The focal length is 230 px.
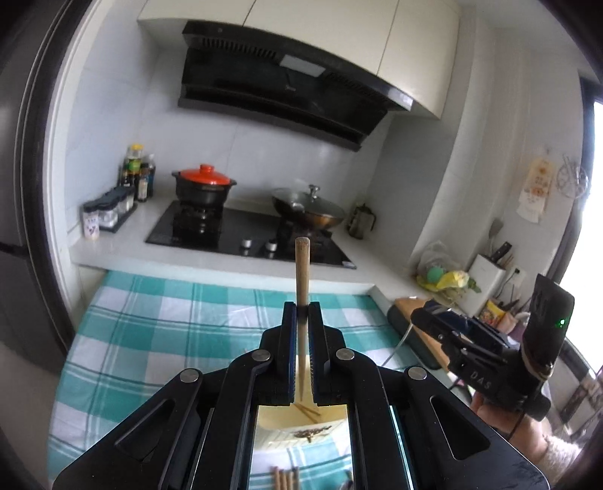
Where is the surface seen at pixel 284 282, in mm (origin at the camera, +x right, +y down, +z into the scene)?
(-44, 97, 692)

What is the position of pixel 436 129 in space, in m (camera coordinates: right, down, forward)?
(0.617, -0.540, 0.817)

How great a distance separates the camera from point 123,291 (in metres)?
0.471

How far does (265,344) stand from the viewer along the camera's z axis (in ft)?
0.300

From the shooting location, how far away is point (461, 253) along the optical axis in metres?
0.857

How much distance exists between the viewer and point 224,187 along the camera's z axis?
0.767 meters

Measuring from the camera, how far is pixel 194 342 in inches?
17.45

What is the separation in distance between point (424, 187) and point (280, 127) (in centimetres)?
72.0

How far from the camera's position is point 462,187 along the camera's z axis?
840mm

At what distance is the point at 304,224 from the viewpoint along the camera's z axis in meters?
0.857

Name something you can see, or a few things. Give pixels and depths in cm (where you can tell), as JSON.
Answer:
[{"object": "cream utensil box", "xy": [298, 421]}, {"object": "wooden chopstick", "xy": [301, 271]}, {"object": "teal checked tablecloth", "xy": [151, 332], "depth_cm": 41.4}]

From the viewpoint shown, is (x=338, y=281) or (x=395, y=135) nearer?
(x=338, y=281)

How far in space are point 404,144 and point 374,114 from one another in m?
0.246

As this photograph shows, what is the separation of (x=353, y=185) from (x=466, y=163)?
2.087ft

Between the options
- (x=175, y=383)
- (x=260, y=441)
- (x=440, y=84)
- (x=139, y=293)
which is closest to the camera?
(x=175, y=383)

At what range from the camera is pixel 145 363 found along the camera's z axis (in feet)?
1.128

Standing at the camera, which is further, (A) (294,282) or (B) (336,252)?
(B) (336,252)

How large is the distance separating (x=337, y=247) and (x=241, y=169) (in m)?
0.580
